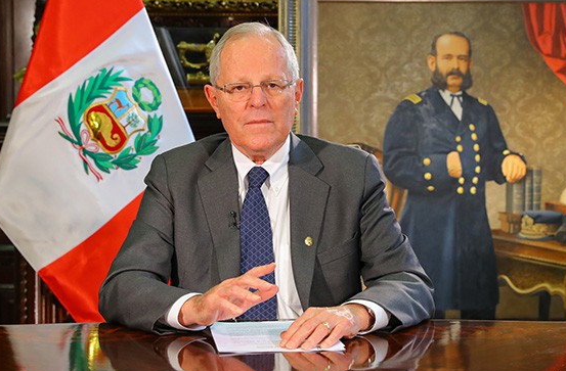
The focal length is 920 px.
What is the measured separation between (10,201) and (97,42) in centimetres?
69

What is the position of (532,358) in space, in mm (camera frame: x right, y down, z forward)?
(475, 329, 1755)

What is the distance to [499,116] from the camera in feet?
12.8

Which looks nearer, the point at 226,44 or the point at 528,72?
the point at 226,44

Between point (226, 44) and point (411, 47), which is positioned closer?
point (226, 44)

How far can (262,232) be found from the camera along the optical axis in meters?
2.44

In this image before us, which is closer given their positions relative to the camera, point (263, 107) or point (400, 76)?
point (263, 107)

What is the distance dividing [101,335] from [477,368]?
0.81m

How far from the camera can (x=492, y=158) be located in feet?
12.8

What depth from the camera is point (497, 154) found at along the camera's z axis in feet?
12.8

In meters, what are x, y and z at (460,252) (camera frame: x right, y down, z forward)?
(0.75, 0.29, 3.90)

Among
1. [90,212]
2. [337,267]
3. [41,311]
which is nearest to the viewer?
[337,267]

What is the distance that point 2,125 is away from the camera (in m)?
4.24

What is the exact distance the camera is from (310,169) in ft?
8.43

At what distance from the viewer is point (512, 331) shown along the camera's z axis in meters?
2.02

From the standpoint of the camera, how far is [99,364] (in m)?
1.68

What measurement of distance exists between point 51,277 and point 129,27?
1.00m

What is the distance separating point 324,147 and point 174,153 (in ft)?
1.42

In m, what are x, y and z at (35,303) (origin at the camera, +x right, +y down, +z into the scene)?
(-1.09, 0.52, 4.02)

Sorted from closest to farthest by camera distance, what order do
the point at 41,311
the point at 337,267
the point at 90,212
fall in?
the point at 337,267, the point at 90,212, the point at 41,311

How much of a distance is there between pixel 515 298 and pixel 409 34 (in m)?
1.21

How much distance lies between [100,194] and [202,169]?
1.00m

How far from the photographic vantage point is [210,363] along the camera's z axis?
1683mm
